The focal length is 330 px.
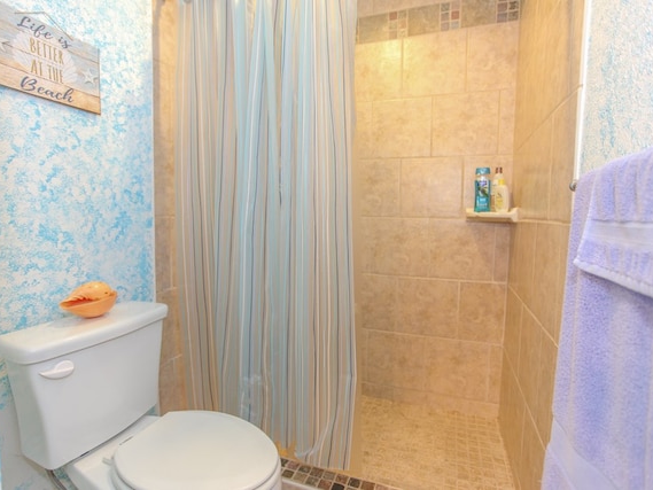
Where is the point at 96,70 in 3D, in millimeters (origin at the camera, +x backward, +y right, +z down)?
(-1158, -805, -611)

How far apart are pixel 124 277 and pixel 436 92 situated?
1.75m

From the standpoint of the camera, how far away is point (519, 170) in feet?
5.21

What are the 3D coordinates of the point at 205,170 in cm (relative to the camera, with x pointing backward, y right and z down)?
(-139, -51, -31)

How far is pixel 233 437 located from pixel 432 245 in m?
1.37

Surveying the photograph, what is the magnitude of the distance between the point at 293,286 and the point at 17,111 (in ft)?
3.27

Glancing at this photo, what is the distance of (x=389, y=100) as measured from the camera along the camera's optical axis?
189 centimetres

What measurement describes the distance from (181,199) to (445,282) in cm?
142

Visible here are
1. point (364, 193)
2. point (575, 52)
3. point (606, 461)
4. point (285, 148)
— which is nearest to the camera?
point (606, 461)

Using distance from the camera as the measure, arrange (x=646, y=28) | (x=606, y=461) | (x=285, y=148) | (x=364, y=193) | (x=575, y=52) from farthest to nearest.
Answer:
(x=364, y=193)
(x=285, y=148)
(x=575, y=52)
(x=646, y=28)
(x=606, y=461)

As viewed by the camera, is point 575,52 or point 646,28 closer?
point 646,28

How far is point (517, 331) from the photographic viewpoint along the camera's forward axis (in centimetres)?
151

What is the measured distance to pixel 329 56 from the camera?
118cm

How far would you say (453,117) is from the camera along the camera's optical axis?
5.88 ft

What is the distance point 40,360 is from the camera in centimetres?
85

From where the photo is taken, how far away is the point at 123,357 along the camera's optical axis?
105 cm

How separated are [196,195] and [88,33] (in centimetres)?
64

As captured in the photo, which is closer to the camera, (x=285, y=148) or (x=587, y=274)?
(x=587, y=274)

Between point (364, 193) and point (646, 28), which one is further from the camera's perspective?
point (364, 193)

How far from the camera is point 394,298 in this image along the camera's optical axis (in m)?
1.97

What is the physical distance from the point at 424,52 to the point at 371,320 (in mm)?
1529

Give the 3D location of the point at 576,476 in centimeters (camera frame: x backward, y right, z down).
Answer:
(-55, 41, 38)

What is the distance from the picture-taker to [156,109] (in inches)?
56.4
